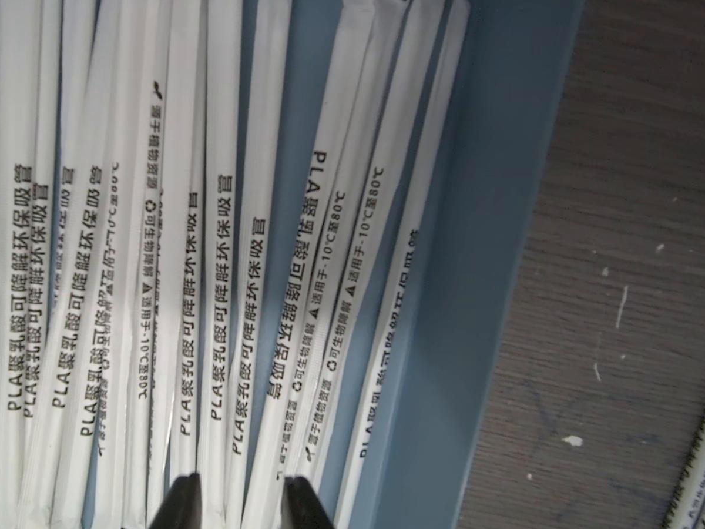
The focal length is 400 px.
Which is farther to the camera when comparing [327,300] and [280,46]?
[327,300]

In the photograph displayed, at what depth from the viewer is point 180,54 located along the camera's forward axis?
0.124 metres

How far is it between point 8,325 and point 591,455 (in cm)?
24.2

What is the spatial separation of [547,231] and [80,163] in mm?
177

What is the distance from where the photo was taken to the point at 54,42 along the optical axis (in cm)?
11.3

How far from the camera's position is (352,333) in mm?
159

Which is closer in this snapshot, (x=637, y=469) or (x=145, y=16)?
(x=145, y=16)

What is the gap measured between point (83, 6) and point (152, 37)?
0.083 ft

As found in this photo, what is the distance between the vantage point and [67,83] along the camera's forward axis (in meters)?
0.117

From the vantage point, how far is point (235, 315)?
146 mm

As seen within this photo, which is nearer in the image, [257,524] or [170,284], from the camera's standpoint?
[170,284]

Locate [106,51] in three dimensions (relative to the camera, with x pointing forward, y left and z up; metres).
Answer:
(0.119, 0.083, 0.068)

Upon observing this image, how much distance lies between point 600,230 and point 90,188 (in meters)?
0.193

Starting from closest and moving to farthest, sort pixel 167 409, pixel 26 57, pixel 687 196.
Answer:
pixel 26 57 < pixel 167 409 < pixel 687 196

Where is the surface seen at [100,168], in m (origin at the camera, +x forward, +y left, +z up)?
(0.123, 0.089, 0.032)

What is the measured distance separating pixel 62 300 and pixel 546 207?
0.187 metres

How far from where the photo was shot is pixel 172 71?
12.4 cm

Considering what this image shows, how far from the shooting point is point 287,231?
14.6 cm

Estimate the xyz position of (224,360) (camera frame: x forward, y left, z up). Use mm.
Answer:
(144, 49, -34)

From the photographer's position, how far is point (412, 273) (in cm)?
16.1

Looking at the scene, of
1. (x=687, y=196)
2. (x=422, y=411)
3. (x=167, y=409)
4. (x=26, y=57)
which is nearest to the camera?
(x=26, y=57)

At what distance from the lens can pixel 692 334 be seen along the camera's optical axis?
196 millimetres

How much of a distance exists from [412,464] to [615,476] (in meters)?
0.095
